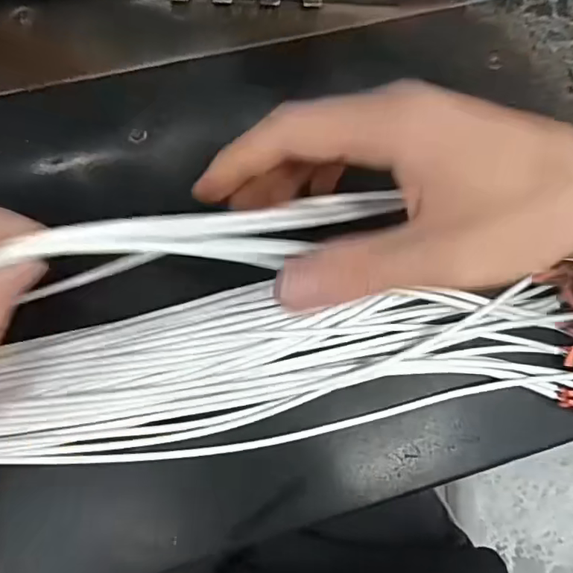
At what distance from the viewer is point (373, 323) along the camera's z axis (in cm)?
27.5

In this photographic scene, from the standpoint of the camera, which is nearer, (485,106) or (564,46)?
(485,106)

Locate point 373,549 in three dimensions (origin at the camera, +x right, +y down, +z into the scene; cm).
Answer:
(8.1, 24.2, 48.2)

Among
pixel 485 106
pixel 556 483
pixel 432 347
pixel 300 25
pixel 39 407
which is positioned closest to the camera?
pixel 485 106

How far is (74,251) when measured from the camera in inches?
7.36

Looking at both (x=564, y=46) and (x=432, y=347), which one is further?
(x=564, y=46)

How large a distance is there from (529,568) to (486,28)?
0.94 meters

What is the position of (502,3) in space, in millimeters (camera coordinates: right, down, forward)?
(130, -170, 318)

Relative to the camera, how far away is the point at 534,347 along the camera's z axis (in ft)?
0.92

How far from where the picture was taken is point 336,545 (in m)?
0.47

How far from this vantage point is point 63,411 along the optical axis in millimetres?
252

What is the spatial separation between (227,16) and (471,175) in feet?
0.65

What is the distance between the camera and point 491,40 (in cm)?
31.5

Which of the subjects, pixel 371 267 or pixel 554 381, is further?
pixel 554 381

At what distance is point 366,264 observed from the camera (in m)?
0.18

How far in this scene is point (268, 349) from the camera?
10.67 inches

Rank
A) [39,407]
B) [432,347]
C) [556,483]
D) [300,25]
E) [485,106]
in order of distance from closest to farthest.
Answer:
[485,106] < [39,407] < [432,347] < [300,25] < [556,483]

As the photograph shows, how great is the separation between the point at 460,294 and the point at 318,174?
3.66 inches

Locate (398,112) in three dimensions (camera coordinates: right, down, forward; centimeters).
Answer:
(3.7, -5.7, 17.5)

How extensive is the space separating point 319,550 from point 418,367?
26.8 cm

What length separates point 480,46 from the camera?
1.033 ft

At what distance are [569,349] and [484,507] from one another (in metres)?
0.79
